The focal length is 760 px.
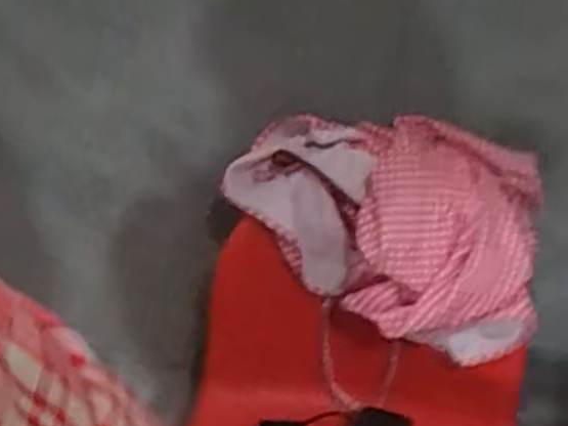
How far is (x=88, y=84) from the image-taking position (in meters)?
0.783

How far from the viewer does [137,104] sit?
2.550 ft

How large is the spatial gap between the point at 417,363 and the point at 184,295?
29.2 cm

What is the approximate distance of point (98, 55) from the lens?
753 millimetres

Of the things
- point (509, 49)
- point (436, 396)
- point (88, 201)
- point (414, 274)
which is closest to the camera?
point (509, 49)

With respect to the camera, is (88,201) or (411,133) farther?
(88,201)

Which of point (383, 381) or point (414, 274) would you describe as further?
point (383, 381)

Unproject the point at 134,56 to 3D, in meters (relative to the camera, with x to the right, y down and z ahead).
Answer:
(-0.146, -0.152, 0.738)

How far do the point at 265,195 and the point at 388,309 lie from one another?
15.9cm

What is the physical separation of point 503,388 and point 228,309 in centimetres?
28.7

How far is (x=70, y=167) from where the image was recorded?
0.849 meters

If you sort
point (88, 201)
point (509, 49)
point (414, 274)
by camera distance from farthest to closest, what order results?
1. point (88, 201)
2. point (414, 274)
3. point (509, 49)

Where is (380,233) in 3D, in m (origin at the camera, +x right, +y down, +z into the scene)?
(0.089, 0.020, 0.704)

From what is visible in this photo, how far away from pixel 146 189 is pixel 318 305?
23.7 cm

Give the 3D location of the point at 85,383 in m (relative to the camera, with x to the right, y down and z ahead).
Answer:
(-0.072, 0.062, 0.273)

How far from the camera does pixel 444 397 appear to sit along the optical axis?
78.3cm

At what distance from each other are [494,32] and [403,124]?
0.540ft

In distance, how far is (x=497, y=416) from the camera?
767 mm

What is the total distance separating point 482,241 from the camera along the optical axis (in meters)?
0.704

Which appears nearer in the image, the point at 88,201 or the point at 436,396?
the point at 436,396

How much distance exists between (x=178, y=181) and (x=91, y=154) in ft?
0.331

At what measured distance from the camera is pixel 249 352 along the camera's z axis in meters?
0.811

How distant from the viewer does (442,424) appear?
79.7cm
